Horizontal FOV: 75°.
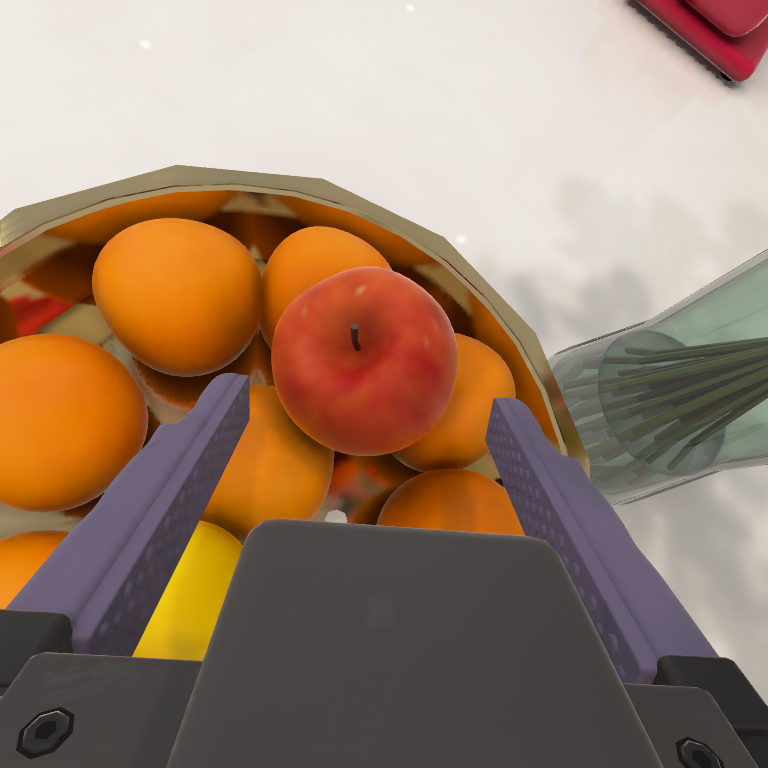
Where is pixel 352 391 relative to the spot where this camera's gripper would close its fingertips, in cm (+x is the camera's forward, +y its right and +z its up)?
(0.9, -0.7, 0.6)

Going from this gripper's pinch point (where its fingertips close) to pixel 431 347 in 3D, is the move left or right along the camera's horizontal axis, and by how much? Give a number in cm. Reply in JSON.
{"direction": "right", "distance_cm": 2.2}

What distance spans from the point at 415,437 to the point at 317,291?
0.070m

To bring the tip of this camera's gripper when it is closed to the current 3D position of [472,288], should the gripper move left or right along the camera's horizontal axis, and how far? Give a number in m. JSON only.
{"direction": "right", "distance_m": 0.054}

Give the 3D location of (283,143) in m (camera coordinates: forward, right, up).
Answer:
(0.402, -0.081, 0.194)

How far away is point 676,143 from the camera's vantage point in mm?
538

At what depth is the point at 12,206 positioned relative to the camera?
1.080ft

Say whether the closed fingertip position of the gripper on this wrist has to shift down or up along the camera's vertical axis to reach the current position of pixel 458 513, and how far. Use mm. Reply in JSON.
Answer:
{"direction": "down", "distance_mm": 51}

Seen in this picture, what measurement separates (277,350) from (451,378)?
7.0cm

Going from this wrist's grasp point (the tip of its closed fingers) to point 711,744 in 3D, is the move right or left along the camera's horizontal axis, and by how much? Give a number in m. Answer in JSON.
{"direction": "right", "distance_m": 0.040}

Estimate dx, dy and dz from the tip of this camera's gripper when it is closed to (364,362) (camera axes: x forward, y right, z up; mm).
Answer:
(19, -3, 16)

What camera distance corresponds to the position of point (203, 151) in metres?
0.380

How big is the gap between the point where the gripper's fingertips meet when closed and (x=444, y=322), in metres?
0.050

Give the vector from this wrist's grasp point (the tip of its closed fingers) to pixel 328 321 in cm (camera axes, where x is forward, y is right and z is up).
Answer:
(2.4, -1.7, 3.2)

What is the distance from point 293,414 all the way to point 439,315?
69mm

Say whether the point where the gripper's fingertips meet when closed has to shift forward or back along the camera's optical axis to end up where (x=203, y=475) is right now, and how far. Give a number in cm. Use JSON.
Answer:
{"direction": "back", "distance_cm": 5.1}

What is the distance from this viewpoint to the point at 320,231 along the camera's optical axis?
257 mm

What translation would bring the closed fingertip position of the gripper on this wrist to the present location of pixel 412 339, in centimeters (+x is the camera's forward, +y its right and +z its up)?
(1.2, 1.5, 2.4)

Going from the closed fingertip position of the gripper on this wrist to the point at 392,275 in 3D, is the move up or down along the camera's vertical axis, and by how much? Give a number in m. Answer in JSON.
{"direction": "up", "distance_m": 0.051}

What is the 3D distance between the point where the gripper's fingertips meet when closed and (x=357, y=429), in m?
0.018
